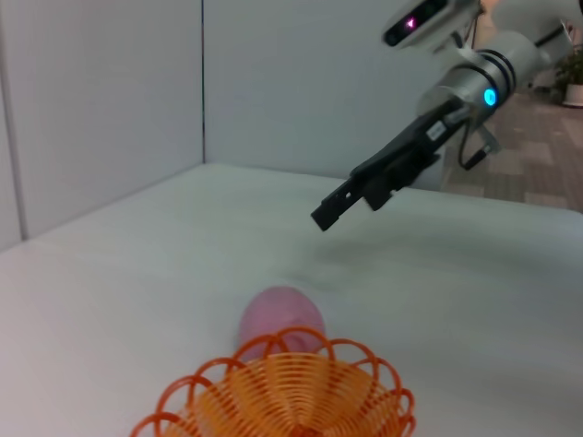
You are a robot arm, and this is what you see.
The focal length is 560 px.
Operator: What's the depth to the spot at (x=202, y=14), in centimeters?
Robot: 82 centimeters from the camera.
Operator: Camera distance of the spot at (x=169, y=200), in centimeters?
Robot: It's about 72 centimeters away.
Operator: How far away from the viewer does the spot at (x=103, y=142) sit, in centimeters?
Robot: Roughly 66 centimeters from the viewpoint.
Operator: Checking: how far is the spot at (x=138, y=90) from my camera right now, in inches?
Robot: Roughly 28 inches from the viewpoint.
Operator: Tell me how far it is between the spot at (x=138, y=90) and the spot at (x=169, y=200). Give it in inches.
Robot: The distance is about 6 inches.
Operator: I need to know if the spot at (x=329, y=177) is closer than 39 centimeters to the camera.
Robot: No.
